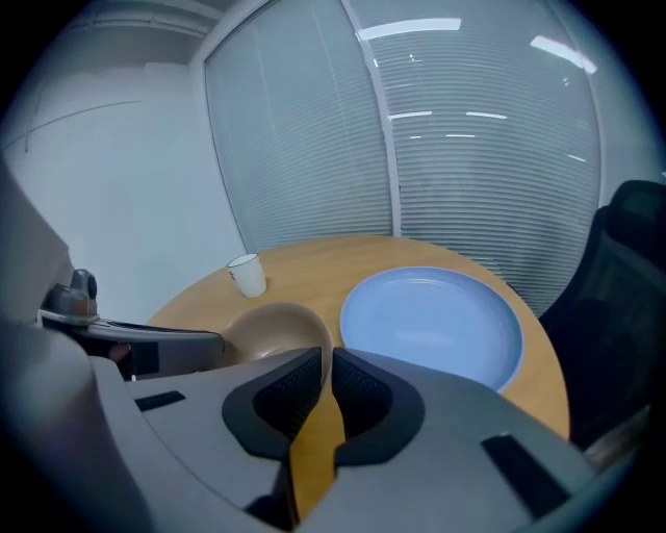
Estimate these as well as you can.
Q: In terms of distance to the camera, which is greater: pixel (378, 146) or pixel (208, 204)?
A: pixel (208, 204)
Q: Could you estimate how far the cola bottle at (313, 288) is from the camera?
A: can't see any cola bottle
Q: Estimate depth: pixel (351, 232).
A: approx. 73.7 centimetres
Q: Point to a bowl, then give the depth in cm.
A: (265, 328), 14.7 centimetres
